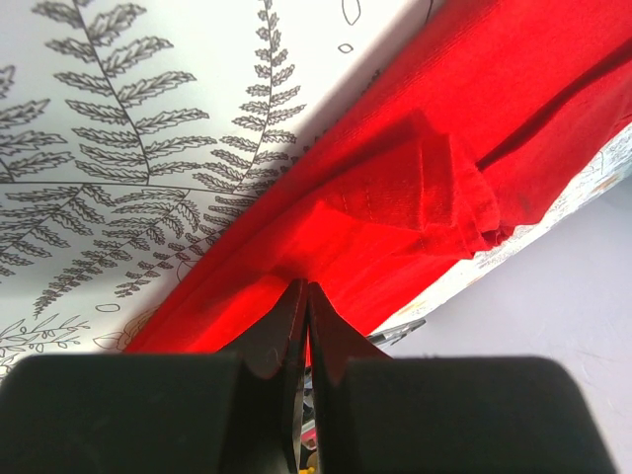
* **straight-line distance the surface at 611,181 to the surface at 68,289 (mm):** 638
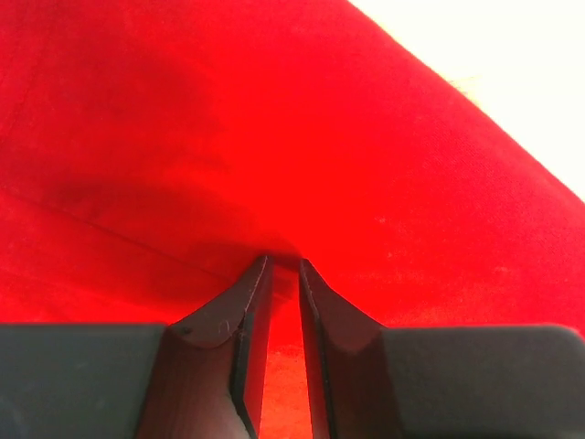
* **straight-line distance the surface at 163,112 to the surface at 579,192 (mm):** 178
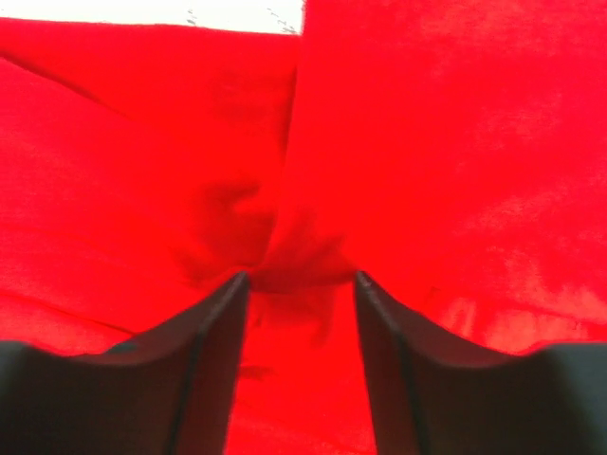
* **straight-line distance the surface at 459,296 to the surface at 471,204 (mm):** 48
